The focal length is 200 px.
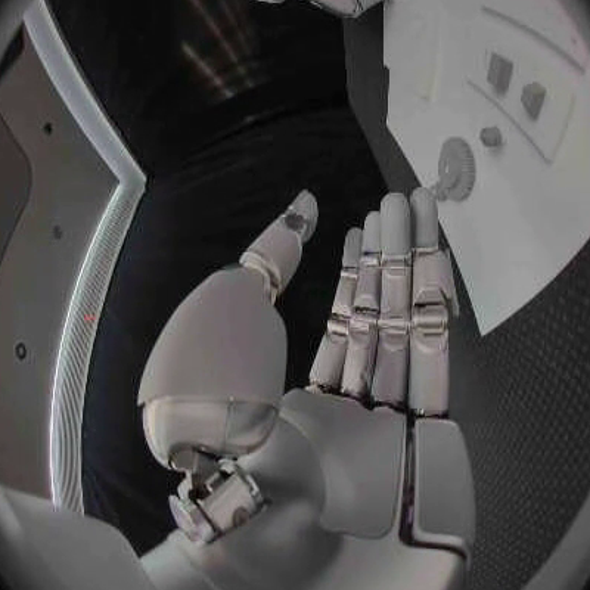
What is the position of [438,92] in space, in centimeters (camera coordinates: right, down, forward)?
(15.8, -17.5, 14.2)

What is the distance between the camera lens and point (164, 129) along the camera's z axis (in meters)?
0.859

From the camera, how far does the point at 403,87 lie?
0.198 metres

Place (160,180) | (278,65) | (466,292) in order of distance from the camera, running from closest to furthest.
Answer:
1. (466,292)
2. (278,65)
3. (160,180)

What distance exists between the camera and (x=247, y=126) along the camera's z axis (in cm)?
88.3

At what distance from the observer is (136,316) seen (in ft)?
2.695

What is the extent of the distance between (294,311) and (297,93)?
0.760m

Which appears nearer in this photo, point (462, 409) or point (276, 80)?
point (462, 409)

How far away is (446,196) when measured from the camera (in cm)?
17.2

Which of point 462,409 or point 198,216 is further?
point 198,216

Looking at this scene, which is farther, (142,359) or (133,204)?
(133,204)

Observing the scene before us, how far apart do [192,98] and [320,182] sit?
2.439 feet

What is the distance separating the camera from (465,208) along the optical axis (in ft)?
0.511

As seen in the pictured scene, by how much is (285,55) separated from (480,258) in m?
0.926

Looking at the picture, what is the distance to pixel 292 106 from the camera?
2.561 ft

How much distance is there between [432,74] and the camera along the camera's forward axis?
138 mm

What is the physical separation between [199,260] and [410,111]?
0.770 meters

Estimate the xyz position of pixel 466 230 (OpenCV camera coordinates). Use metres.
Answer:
(0.179, -0.051, 0.161)

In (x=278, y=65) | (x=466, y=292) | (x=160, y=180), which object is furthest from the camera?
(x=160, y=180)

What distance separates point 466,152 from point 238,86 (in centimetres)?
95.0

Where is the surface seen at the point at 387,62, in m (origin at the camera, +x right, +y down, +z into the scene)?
(0.141, -0.283, 0.209)

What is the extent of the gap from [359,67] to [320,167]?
1.227 ft

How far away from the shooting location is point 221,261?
708 millimetres
